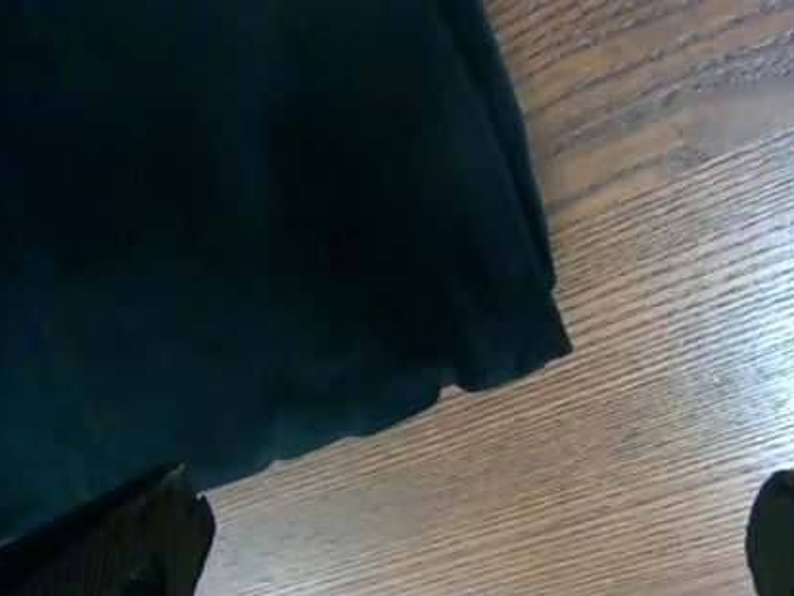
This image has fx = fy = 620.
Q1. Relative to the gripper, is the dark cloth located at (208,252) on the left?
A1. Yes

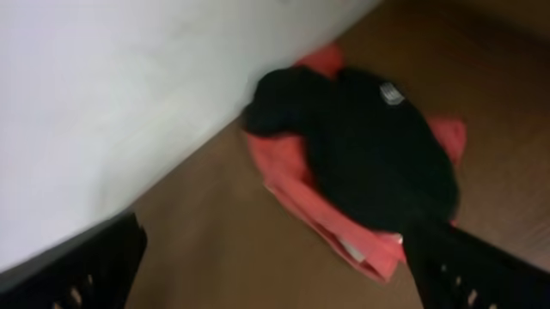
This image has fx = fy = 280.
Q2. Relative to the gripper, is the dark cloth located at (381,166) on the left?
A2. No

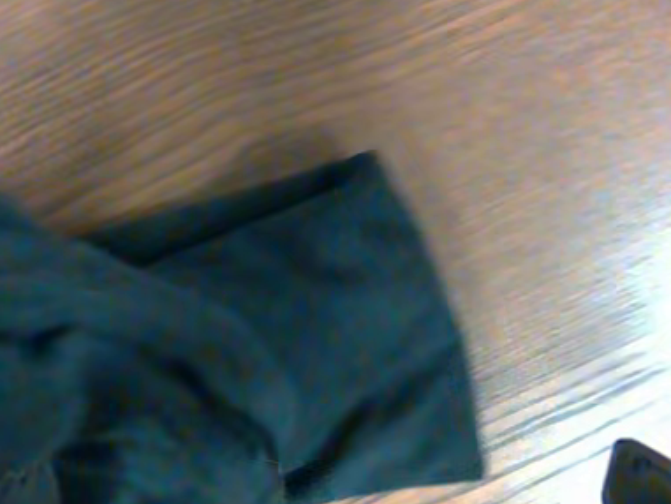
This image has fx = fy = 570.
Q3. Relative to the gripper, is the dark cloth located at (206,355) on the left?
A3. Yes

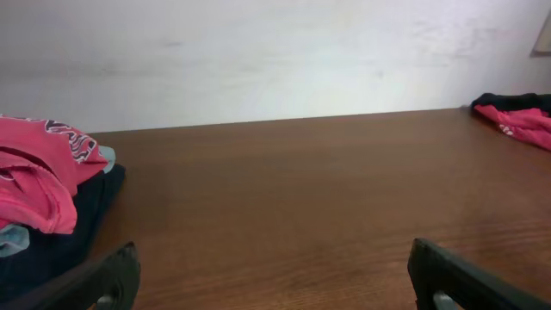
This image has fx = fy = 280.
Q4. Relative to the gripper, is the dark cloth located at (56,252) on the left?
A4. Yes

